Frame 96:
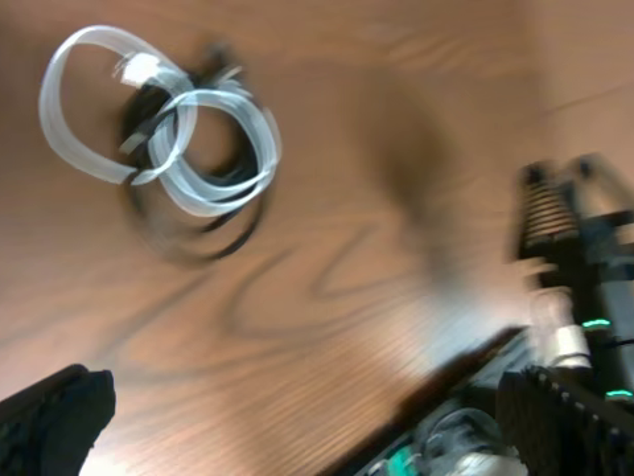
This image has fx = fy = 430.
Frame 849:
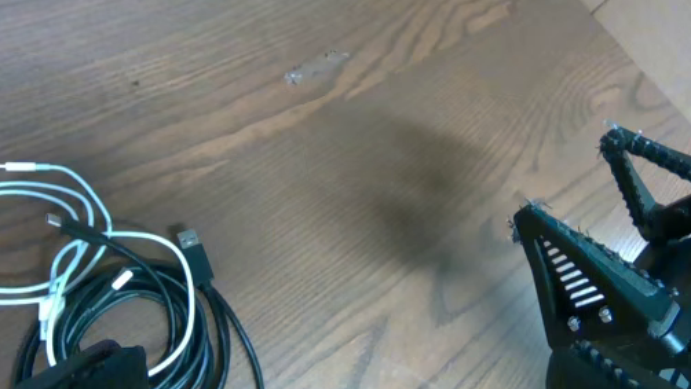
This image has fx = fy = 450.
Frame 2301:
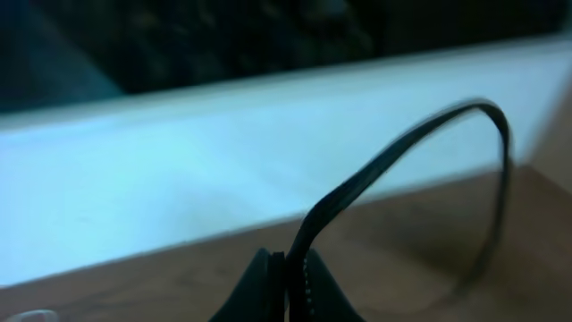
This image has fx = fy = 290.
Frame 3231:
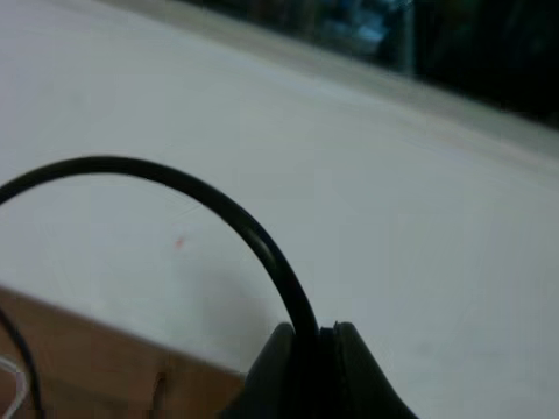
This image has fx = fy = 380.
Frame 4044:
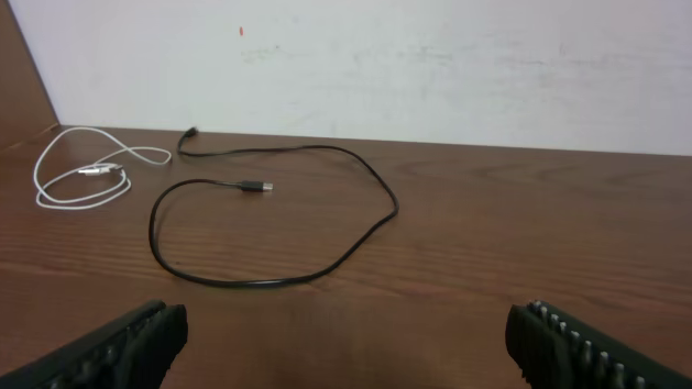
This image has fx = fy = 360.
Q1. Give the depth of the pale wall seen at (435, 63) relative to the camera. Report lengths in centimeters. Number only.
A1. 54.7

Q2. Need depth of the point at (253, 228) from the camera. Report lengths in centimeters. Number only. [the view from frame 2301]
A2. 76.2

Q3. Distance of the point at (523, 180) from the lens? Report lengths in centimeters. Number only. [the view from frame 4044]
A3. 50.8

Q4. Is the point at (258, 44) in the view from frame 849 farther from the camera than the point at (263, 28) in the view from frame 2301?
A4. no

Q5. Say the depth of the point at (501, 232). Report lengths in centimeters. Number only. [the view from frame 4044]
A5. 40.5

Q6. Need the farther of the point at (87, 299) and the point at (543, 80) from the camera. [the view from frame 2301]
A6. point at (543, 80)

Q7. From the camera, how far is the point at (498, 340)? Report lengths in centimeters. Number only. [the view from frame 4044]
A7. 28.1

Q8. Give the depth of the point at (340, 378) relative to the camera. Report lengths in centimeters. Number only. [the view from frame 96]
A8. 40.9

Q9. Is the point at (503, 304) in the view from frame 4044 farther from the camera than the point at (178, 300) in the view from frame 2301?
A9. no

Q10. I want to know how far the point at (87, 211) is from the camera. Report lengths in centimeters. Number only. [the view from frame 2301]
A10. 59.9

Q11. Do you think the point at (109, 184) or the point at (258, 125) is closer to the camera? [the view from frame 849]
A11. point at (109, 184)

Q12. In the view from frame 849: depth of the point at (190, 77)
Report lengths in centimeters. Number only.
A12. 39.1

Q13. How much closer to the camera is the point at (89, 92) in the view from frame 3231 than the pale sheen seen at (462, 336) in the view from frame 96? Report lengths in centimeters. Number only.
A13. 19.0

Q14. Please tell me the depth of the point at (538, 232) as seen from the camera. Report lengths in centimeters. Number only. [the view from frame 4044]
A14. 40.5

